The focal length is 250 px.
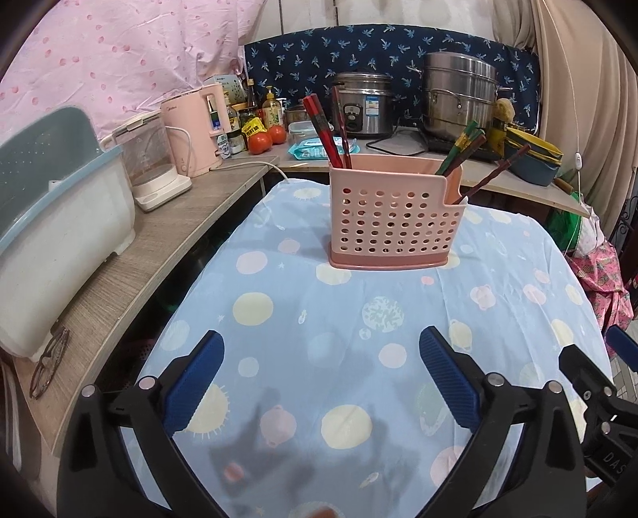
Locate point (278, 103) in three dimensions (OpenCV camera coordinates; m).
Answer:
(-0.180, -0.685, 0.915)

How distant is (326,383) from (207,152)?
2.075 feet

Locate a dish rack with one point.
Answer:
(60, 223)

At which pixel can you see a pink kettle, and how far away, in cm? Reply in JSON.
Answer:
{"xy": [199, 128], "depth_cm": 52.8}

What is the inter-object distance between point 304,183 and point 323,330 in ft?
1.31

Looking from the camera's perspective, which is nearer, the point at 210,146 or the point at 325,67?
the point at 210,146

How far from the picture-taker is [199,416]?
19.0cm

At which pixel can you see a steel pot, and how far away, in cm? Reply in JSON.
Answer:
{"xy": [459, 96], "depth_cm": 54.4}

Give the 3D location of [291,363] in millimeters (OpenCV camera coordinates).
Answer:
(-30, 111, 240)

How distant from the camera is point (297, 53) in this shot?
0.85 meters

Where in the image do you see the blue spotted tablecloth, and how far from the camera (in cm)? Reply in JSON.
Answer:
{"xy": [319, 319], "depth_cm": 28.1}

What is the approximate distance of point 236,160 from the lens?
65.1cm

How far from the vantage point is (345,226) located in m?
0.30

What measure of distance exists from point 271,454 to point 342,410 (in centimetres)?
8.1

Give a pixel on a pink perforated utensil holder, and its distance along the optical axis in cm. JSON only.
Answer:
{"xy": [393, 217], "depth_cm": 28.7}

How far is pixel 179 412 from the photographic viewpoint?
0.203 ft

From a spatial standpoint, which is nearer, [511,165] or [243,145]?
[511,165]

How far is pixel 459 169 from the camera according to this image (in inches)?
11.31

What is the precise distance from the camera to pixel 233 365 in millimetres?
238

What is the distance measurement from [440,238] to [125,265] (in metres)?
0.49

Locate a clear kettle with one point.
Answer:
[150,159]

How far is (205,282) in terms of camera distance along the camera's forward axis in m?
0.33
